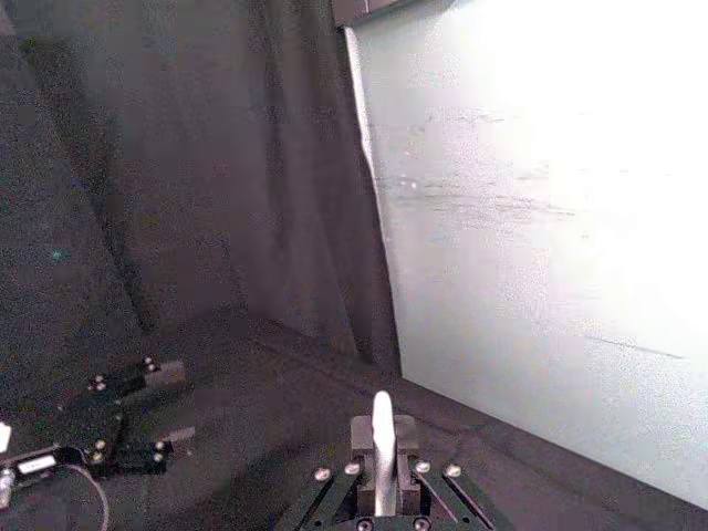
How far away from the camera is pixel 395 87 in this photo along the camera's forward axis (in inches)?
30.62

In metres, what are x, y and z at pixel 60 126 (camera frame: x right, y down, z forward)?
(-0.447, -0.214, 0.659)

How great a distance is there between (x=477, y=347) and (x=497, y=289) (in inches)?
5.58

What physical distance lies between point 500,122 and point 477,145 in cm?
5.4

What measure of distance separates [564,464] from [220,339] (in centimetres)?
54.9

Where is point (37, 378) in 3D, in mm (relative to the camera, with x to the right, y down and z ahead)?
(-519, 185, 709)

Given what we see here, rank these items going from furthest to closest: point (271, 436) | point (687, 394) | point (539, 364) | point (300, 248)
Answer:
point (300, 248), point (539, 364), point (687, 394), point (271, 436)

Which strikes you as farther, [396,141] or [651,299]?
[396,141]

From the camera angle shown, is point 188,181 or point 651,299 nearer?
point 651,299

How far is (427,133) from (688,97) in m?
0.371

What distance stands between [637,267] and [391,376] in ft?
1.203

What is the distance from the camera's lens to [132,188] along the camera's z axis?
73.9 centimetres

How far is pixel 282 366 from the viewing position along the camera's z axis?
24.09 inches

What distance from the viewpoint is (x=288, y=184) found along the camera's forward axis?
85.8 centimetres

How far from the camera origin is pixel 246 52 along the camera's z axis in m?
0.766

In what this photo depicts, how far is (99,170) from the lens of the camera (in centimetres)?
70.4

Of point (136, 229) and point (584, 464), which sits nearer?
point (584, 464)

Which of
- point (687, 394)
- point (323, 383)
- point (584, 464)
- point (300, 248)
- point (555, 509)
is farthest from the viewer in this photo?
point (300, 248)

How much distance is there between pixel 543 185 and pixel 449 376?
17.98 inches

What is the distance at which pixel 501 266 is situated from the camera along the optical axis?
740mm

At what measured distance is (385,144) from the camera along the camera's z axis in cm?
83.9

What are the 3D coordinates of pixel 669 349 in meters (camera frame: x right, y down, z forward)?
(0.432, 0.113, 0.589)

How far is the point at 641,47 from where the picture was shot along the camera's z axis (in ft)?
1.657
